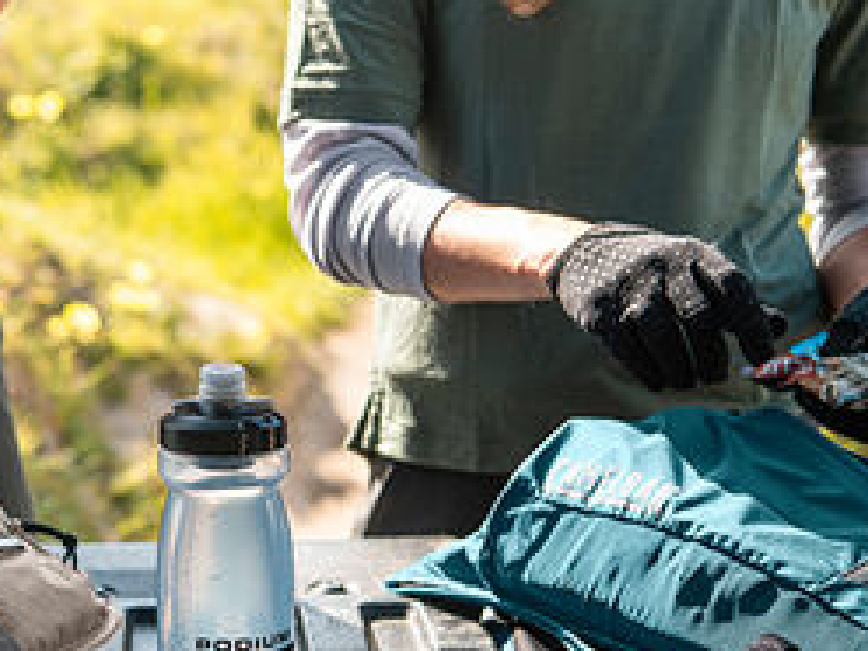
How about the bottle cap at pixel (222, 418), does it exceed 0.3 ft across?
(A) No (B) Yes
(A)
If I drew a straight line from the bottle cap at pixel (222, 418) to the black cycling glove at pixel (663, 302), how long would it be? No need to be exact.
1 ft
